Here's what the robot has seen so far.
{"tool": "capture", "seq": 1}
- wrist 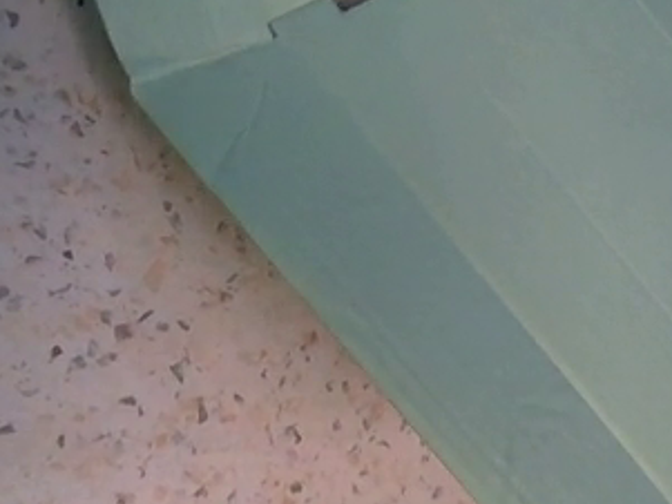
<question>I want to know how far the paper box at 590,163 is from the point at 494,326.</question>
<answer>2.4 inches.</answer>
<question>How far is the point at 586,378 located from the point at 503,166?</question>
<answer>2.0 inches.</answer>
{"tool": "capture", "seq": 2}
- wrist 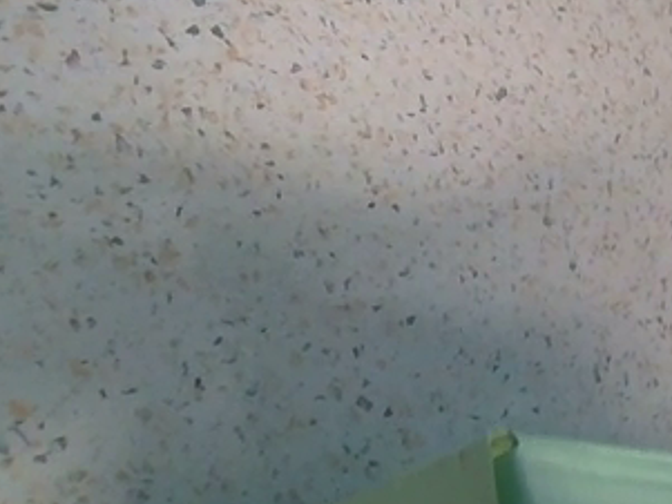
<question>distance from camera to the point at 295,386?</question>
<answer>8.0 inches.</answer>
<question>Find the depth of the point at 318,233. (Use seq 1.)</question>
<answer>6.3 inches.</answer>
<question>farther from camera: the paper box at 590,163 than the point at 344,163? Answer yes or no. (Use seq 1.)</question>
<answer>Yes.</answer>
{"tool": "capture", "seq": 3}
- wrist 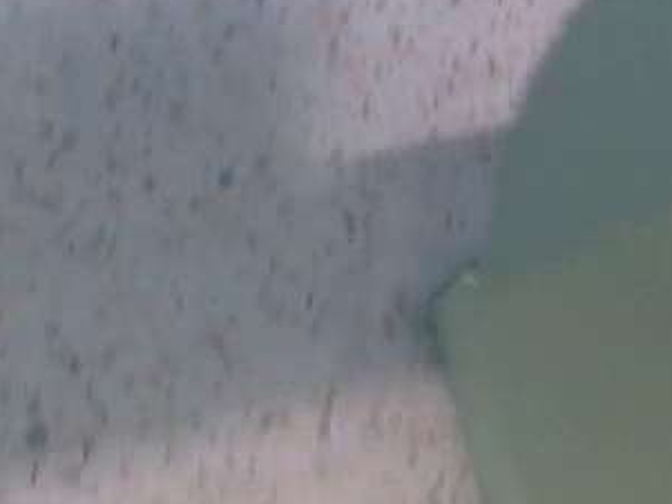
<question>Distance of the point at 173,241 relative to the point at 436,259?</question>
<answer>2.2 inches.</answer>
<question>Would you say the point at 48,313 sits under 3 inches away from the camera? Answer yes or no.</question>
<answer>No.</answer>
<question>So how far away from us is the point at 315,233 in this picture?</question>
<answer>7.5 inches.</answer>
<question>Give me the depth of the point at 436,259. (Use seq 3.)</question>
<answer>7.6 inches.</answer>
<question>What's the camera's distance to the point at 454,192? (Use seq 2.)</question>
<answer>10.0 inches.</answer>
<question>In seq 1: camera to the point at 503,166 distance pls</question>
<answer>7.5 inches.</answer>
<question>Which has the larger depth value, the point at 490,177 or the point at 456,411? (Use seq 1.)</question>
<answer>The point at 490,177.</answer>
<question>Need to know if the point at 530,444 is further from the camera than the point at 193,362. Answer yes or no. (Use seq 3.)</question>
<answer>No.</answer>
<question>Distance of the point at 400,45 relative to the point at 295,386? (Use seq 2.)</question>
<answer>4.3 inches.</answer>
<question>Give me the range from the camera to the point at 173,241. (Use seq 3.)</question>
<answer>7.3 inches.</answer>
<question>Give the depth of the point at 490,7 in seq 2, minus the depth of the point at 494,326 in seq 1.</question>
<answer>4.8 inches.</answer>
